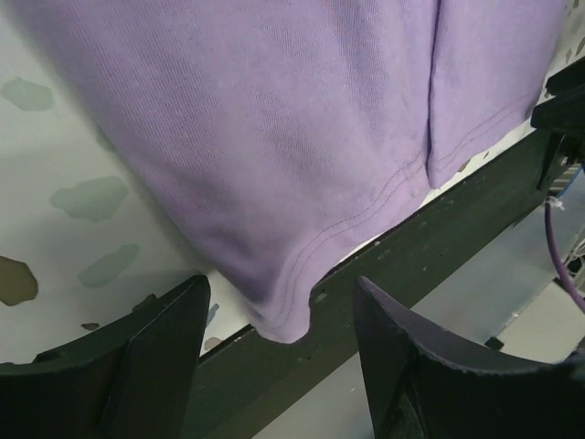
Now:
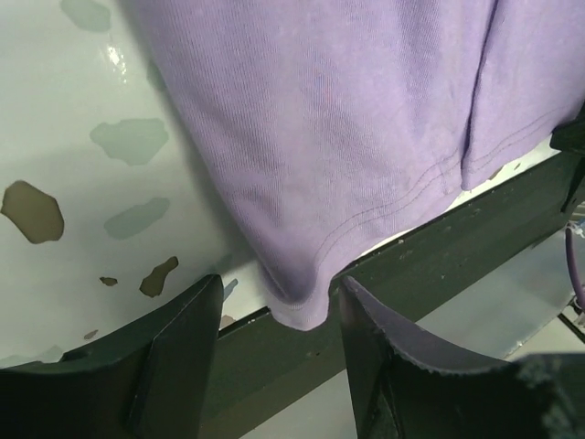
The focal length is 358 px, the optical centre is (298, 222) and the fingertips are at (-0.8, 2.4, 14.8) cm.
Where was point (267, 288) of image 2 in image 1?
[246, 309]
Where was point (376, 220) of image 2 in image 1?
[346, 231]
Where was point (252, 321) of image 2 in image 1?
[239, 339]
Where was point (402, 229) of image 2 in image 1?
[375, 234]
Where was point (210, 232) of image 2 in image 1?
[184, 267]
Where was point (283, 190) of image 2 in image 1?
[247, 222]
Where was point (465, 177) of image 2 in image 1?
[432, 177]
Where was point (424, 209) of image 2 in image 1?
[394, 214]
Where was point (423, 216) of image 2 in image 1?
[394, 219]
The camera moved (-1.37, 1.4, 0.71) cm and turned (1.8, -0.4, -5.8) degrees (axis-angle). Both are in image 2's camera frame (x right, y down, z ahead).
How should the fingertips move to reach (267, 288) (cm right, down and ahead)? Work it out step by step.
In image 1: (246, 309)
Lens distortion: small
Without the rotation = (246, 309) rotated by (-1.8, 0.4, 5.8) degrees = (239, 315)
Disparity in x = 239 - 267 = -28 px
Pixels from centre = 239 - 298 = -59 px
Depth = (focal length * move right - pixels from centre * move ahead) / disparity = (358 * (-1.37) - (-59) * 0.71) / (-28) = (-490.46 - (-41.89)) / (-28) = -448.57 / (-28) = 16.0 cm
Right of the camera = (x - centre x) * depth / focal length = (267 - 298) * 16.0 / 358 = -1.4 cm
Down from the camera = (y - centre y) * depth / focal length = (288 - 222) * 16.0 / 358 = 2.9 cm
Offset = (right, down, depth) - fingertips = (-1.4, 2.9, 16.0) - (-0.8, 2.4, 14.8) = (-0.6, 0.5, 1.2) cm
Between the fingers? maybe
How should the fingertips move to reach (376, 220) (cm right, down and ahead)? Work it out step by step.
In image 1: (346, 231)
Lens distortion: small
Without the rotation = (346, 231) rotated by (-1.8, 0.4, 5.8) degrees = (347, 247)
Disparity in x = 347 - 376 = -29 px
Pixels from centre = 347 - 298 = 49 px
Depth = (focal length * move right - pixels from centre * move ahead) / disparity = (358 * (-1.37) - 49 * 0.71) / (-29) = (-490.46 - 34.79) / (-29) = -525.25 / (-29) = 18.1 cm
Right of the camera = (x - centre x) * depth / focal length = (376 - 298) * 18.1 / 358 = 3.9 cm
Down from the camera = (y - centre y) * depth / focal length = (220 - 222) * 18.1 / 358 = -0.1 cm
Offset = (right, down, depth) - fingertips = (3.9, -0.1, 18.1) - (-0.8, 2.4, 14.8) = (4.7, -2.5, 3.3) cm
Between the fingers? no
